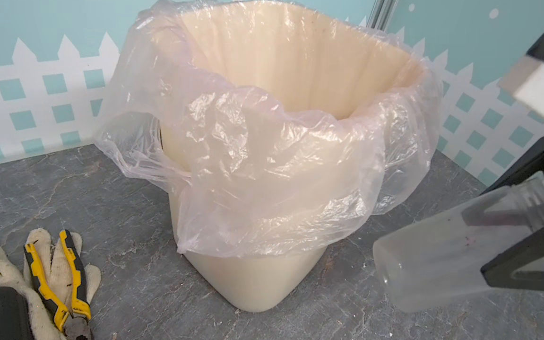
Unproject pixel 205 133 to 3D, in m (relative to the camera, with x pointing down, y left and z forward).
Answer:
(-0.018, 0.038, 0.176)

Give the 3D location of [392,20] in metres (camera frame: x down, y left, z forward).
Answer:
(-0.333, -0.286, 0.830)

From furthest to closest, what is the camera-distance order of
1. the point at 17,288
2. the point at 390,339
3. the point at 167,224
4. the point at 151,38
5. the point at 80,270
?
1. the point at 167,224
2. the point at 390,339
3. the point at 80,270
4. the point at 17,288
5. the point at 151,38

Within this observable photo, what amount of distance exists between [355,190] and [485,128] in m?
0.64

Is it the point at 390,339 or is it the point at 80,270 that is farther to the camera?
the point at 390,339

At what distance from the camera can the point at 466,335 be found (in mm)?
420

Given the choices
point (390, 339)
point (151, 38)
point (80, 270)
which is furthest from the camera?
point (390, 339)

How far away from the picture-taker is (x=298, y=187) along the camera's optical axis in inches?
7.31

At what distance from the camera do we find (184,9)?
0.980 ft

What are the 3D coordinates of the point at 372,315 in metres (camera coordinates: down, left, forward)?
(0.177, -0.128, 0.411)

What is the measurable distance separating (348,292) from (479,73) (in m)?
0.53

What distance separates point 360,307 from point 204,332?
0.20 meters

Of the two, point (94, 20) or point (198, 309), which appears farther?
point (94, 20)

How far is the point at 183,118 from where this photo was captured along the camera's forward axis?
176 mm

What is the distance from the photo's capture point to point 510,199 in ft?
0.83

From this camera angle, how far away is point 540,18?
2.007 ft

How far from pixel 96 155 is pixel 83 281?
0.795 feet

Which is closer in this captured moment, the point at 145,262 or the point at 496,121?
the point at 145,262

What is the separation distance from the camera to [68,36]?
18.71 inches

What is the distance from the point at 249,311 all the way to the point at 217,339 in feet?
0.16

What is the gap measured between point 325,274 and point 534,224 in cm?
25.3

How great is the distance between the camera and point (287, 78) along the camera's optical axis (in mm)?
417

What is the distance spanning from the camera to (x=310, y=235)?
219 millimetres
